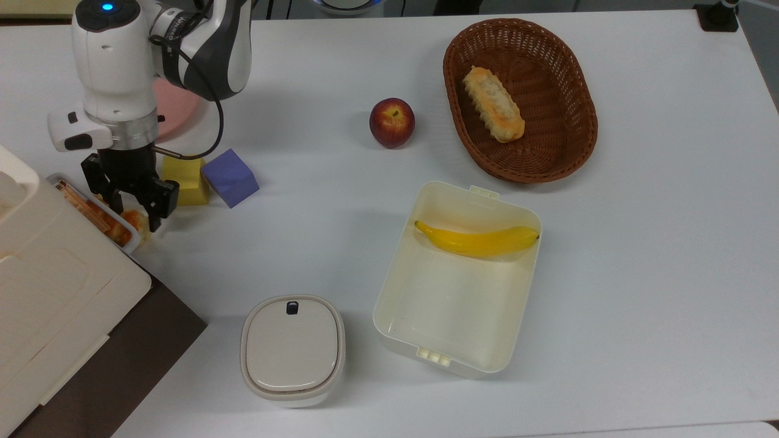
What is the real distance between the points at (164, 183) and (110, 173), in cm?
7.1
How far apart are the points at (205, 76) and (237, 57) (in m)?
0.048
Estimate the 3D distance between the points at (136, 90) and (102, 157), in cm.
12.9
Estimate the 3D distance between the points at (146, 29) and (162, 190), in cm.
24.2
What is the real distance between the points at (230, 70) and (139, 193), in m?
0.240
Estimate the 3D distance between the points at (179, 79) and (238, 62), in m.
0.082
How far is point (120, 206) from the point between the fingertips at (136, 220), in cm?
3.4
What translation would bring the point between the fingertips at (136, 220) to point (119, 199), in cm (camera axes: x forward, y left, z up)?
-1.2, 2.1, 3.3
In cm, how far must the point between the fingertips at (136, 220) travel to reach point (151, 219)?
4.6
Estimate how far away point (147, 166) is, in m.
0.758
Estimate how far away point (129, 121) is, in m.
0.682
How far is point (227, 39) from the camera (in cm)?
68.1
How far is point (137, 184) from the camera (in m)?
0.783
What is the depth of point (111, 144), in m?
0.699
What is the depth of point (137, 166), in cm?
74.3
